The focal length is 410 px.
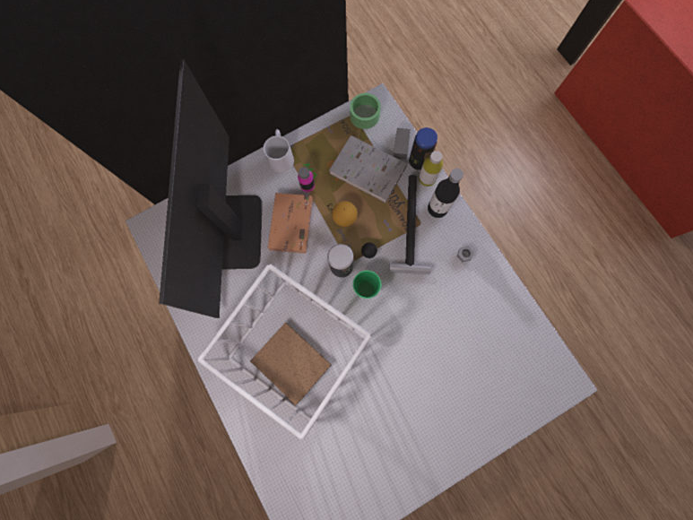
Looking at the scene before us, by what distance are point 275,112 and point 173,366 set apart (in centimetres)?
114.9

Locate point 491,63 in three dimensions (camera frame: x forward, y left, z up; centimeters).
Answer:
(208.4, -73.5, 99.7)

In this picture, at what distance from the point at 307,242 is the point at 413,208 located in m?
0.317

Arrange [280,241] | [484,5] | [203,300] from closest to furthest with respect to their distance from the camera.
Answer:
[203,300], [280,241], [484,5]

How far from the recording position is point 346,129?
49.26 inches

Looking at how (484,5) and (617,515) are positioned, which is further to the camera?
(484,5)

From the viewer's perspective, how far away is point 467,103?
6.680 feet

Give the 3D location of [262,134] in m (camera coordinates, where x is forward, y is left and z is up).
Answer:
(1.616, 0.332, 0.495)

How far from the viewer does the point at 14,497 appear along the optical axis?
5.514ft

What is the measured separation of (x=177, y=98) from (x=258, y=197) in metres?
0.402

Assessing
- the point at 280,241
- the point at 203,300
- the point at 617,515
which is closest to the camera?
the point at 203,300

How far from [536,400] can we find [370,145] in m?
0.830

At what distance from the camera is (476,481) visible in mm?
1657

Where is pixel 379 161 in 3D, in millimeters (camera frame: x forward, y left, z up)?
(1201, -96, 287)

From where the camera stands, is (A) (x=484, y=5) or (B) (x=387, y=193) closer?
(B) (x=387, y=193)

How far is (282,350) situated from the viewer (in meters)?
1.065

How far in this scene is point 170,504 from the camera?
166.2 centimetres

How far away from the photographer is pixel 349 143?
3.991ft

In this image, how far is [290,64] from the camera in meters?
1.358

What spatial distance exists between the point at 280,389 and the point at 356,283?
1.094 feet

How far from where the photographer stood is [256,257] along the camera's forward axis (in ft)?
3.802

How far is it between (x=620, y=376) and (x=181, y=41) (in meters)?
2.016
